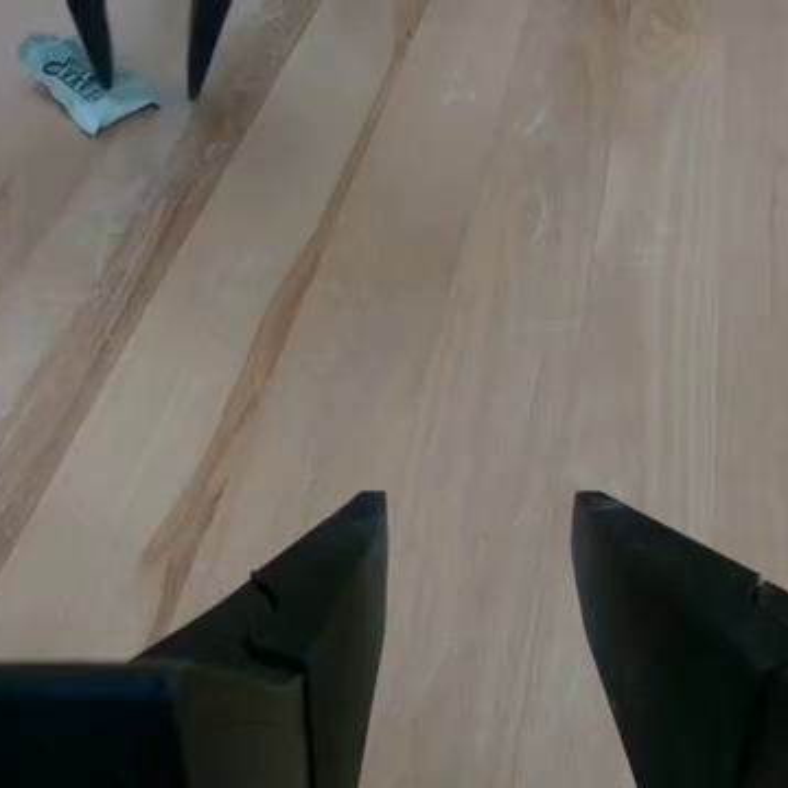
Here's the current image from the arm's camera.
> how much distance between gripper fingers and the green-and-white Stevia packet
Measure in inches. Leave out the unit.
10.8
